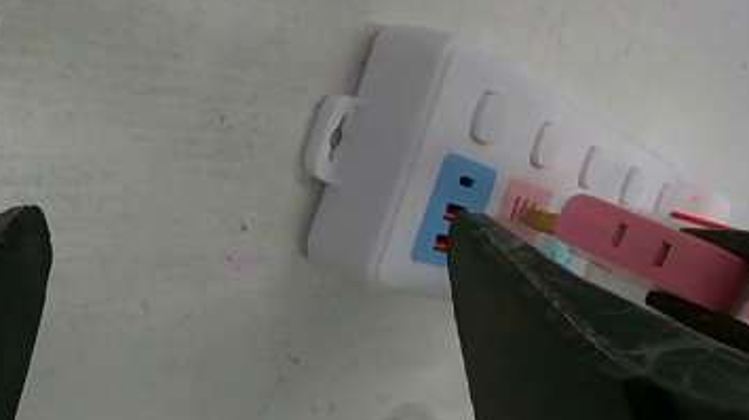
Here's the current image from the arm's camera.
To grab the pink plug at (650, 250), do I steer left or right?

Right.

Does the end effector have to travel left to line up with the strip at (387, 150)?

No.

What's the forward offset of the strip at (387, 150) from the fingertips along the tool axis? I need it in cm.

Around 6.8 centimeters.

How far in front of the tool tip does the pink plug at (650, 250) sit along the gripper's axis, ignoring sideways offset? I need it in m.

Around 0.042 meters.

